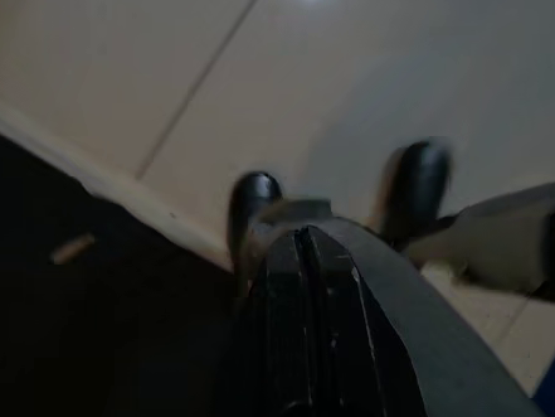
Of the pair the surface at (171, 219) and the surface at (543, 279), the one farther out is the surface at (171, 219).
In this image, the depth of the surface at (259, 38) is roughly 24.8 inches.
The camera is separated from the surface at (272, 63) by 25.2 inches.
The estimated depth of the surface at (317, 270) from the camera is 3.5 inches.
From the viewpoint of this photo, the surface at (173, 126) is 24.8 inches away.
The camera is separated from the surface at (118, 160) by 24.6 inches.
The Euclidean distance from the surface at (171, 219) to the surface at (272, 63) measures 9.3 inches.
